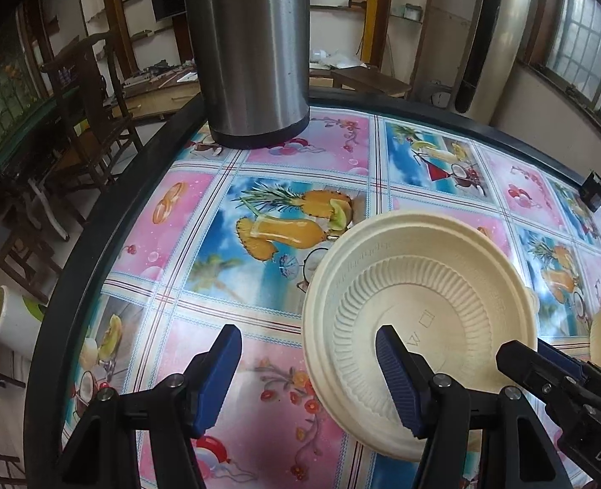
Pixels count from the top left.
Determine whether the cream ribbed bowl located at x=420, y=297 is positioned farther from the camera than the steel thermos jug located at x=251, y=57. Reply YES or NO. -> NO
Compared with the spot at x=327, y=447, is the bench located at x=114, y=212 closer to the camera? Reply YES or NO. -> NO
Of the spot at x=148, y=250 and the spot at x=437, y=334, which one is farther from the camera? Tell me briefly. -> The spot at x=148, y=250, I'd say.
